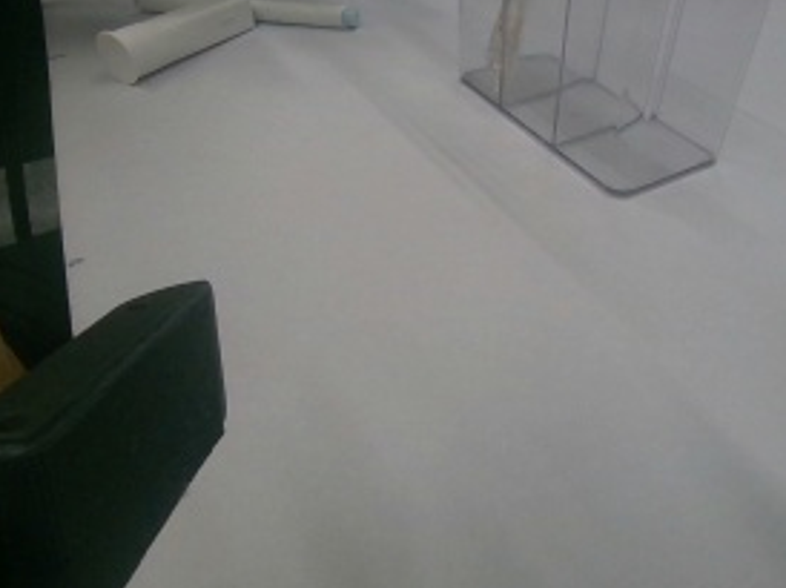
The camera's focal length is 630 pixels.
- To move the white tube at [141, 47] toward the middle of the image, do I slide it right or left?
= right
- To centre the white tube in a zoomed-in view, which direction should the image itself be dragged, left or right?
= right
